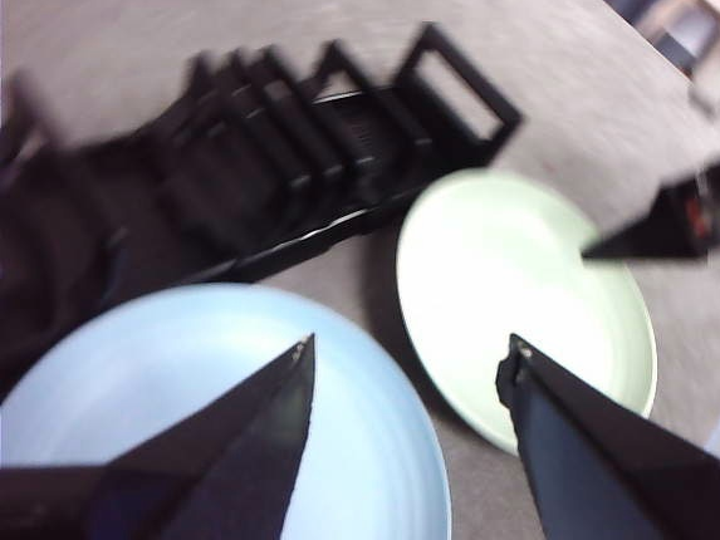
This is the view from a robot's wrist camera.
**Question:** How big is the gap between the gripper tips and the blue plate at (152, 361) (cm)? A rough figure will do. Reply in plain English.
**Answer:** Around 21 cm, I'd say.

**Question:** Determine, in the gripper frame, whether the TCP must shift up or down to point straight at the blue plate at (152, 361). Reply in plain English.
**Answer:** You'd move down.

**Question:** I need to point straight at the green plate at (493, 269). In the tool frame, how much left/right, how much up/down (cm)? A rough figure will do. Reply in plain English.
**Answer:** You'd move 6 cm right and 10 cm down.

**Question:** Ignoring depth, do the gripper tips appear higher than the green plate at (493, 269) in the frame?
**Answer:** No.

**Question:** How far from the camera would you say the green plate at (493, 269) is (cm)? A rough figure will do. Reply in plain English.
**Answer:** 43 cm from the camera.

